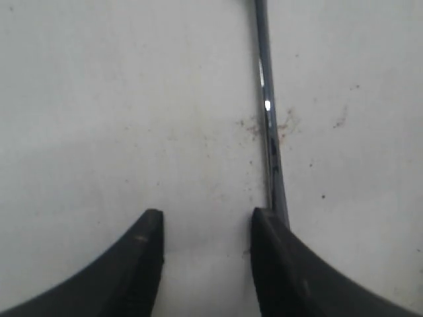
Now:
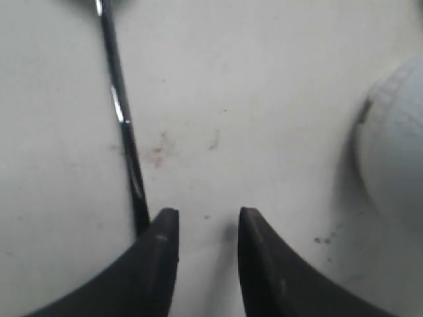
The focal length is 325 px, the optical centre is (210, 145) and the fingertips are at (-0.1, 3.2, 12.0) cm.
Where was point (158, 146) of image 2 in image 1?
[284, 123]
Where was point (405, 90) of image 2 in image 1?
out of view
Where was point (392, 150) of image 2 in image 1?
out of view
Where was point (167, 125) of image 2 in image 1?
[295, 101]
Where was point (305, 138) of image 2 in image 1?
out of view
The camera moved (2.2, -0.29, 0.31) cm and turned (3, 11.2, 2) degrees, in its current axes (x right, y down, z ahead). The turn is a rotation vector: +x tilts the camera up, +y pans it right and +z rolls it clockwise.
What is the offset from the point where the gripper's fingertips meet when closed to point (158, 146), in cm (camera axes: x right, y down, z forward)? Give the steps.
Same point in image 1: (284, 123)
Lens distortion: small
Without the rotation = (284, 123) rotated by (-3, -11.2, -2) degrees = (219, 139)
Parallax in x = 219 - 158 = 61 px
Pixels from centre = 219 - 210 = 9 px
Depth = (focal length · move right - pixels from centre · move ahead) / parallax = (325 · 2.2 - 9 · 0.31) / 61 = (715 - 2.79) / 61 = 712.21 / 61 = 11.7 cm
Right of the camera = (x - centre x) · depth / focal length = (158 - 210) · 11.7 / 325 = -1.9 cm
Down from the camera = (y - centre y) · depth / focal length = (146 - 145) · 11.7 / 325 = 0.0 cm
From the fingertips = (right, down, depth) - fingertips = (-1.9, 0.0, 11.7) - (-0.1, 3.2, 12.0) = (-1.8, -3.2, -0.3) cm
Would closing now pinch that exact spot? no
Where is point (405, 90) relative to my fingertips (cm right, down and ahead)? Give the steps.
Same point in image 1: out of view, so can't triangulate
Estimated depth ≈ 11.9 cm
Right of the camera = (x - centre x) · depth / focal length = (405 - 210) · 11.9 / 325 = 7.1 cm
Down from the camera = (y - centre y) · depth / focal length = (90 - 145) · 11.9 / 325 = -2.0 cm
From the fingertips = (right, down, depth) - fingertips = (7.1, -2.0, 11.9) - (-0.1, 3.2, 12.0) = (7.2, -5.2, -0.1) cm
Would closing now pinch that exact spot? no
